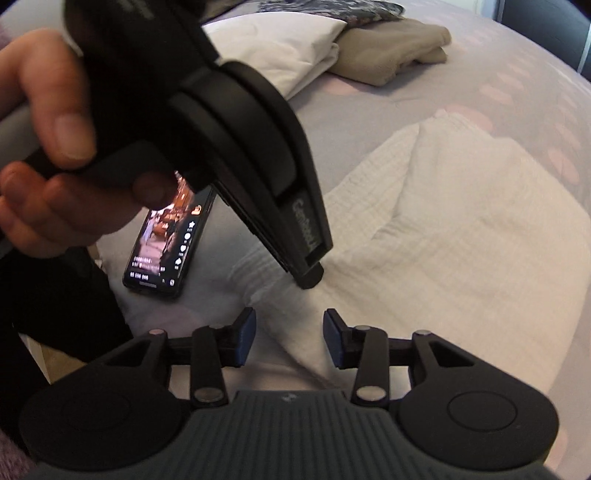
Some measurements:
**Question:** Estimate depth: point (x=352, y=21).
**Answer:** From the viewpoint of this photo, point (x=352, y=21) is 12.2 inches away.

**Question:** Farther one, point (x=227, y=260) or point (x=416, y=234)?
**Answer:** Looking at point (x=227, y=260) and point (x=416, y=234), the one further back is point (x=227, y=260).

**Question:** Looking at this photo, what's the depth of point (x=386, y=36)?
**Answer:** Measured from the camera, point (x=386, y=36) is 12.1 inches away.

